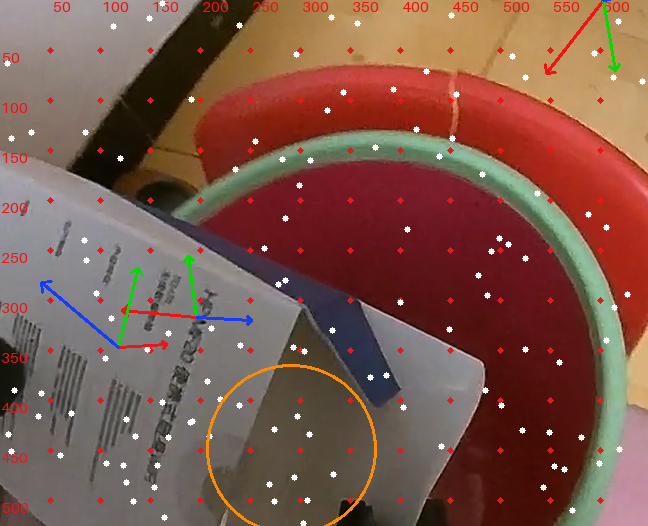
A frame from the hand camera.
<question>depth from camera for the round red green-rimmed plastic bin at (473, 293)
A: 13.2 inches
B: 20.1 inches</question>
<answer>A: 13.2 inches</answer>
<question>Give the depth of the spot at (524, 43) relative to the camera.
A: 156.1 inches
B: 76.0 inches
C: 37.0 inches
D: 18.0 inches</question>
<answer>C: 37.0 inches</answer>
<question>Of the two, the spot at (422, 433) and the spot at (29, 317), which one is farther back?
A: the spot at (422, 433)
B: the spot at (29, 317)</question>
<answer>B: the spot at (29, 317)</answer>
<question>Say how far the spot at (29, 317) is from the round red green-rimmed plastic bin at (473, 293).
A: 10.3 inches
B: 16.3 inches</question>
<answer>A: 10.3 inches</answer>
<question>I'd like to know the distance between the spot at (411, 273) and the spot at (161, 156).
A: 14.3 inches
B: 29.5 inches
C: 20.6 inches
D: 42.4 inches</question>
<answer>B: 29.5 inches</answer>
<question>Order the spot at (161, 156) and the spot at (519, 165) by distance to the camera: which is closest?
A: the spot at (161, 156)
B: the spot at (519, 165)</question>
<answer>B: the spot at (519, 165)</answer>
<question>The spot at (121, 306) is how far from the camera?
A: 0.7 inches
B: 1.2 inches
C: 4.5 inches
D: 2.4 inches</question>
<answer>C: 4.5 inches</answer>
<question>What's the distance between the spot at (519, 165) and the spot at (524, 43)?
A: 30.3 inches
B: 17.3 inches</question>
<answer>A: 30.3 inches</answer>
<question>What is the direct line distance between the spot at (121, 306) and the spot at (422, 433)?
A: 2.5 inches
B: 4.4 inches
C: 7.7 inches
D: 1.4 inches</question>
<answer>A: 2.5 inches</answer>
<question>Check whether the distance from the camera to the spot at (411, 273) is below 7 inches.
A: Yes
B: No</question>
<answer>B: No</answer>
